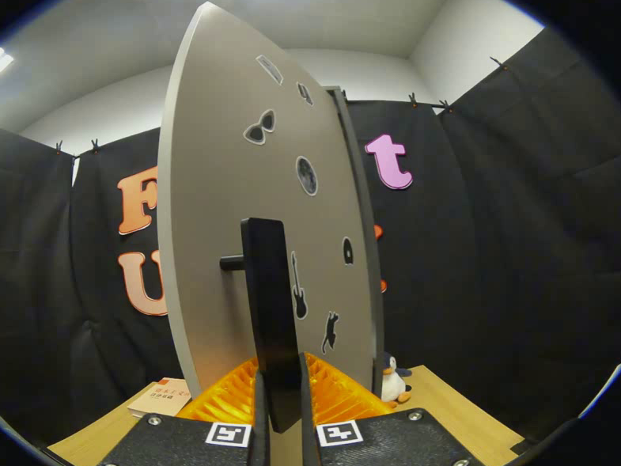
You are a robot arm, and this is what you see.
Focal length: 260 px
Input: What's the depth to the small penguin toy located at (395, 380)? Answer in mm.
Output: approx. 630 mm
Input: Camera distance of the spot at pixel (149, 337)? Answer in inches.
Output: approx. 33.5 in
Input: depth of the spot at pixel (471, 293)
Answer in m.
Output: approx. 0.951 m
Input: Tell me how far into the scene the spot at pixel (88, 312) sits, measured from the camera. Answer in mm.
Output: approx. 793 mm
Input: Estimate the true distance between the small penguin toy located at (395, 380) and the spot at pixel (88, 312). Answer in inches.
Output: approx. 50.1 in
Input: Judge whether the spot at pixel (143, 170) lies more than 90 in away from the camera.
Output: no
